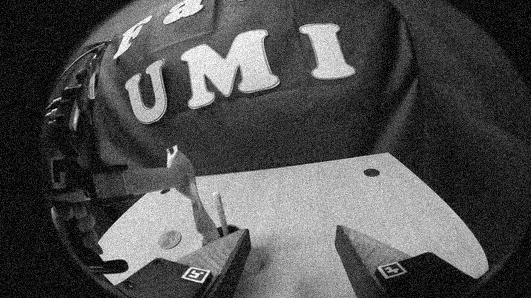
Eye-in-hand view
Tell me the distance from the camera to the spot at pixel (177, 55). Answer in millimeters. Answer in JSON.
{"answer_mm": 536}
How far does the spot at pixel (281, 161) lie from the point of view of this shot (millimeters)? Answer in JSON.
{"answer_mm": 669}
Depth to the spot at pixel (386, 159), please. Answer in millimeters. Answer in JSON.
{"answer_mm": 526}
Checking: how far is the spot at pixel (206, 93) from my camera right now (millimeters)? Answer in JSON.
{"answer_mm": 589}
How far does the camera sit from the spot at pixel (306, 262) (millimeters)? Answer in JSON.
{"answer_mm": 235}
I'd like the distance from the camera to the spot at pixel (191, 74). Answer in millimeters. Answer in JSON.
{"answer_mm": 565}
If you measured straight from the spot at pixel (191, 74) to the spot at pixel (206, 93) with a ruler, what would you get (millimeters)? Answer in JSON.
{"answer_mm": 123}
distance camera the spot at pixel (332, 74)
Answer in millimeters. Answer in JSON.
{"answer_mm": 514}
